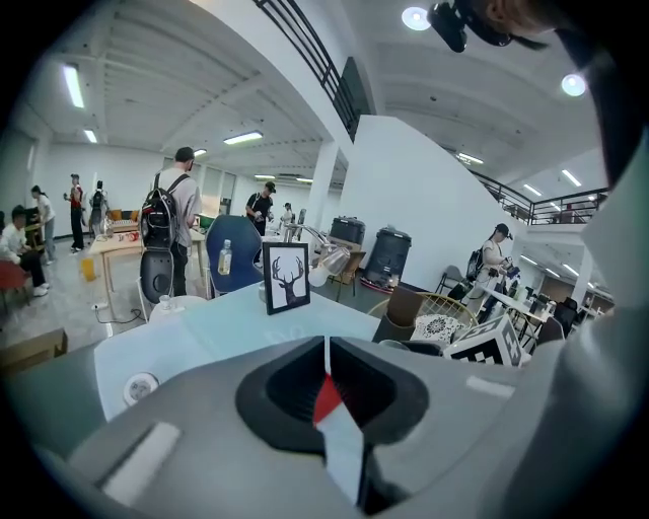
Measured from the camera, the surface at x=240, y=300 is 0.4 m away.
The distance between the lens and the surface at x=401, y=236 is 2.2 m.
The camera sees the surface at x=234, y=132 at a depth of 2.4 m.
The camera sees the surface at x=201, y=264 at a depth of 1.6 m.
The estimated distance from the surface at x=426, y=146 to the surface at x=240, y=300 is 3.7 m.
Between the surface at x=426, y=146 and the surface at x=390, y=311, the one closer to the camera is the surface at x=390, y=311.
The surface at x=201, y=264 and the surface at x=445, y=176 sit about 4.2 m from each other.
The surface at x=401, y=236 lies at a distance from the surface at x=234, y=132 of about 3.9 m.
